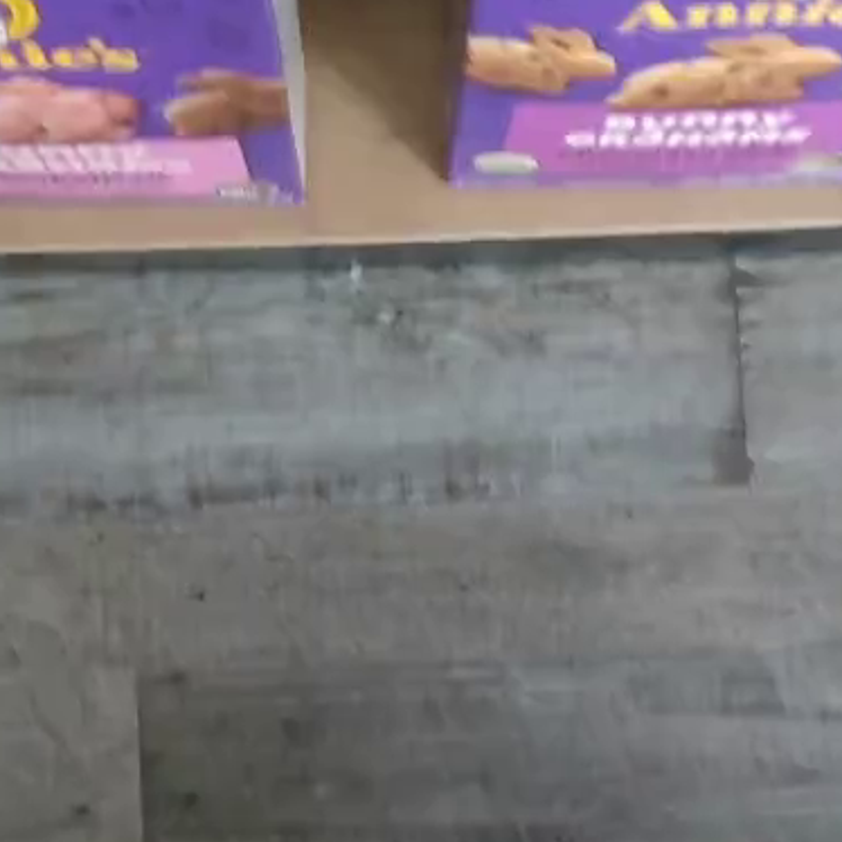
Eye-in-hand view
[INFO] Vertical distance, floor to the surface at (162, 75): 20.3 centimeters.
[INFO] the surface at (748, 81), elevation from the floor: 17.2 centimeters.
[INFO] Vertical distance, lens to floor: 52.5 centimeters.
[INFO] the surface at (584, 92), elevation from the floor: 16.4 centimeters.
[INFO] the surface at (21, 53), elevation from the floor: 21.9 centimeters.
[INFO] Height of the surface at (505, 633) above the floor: 0.0 centimeters.
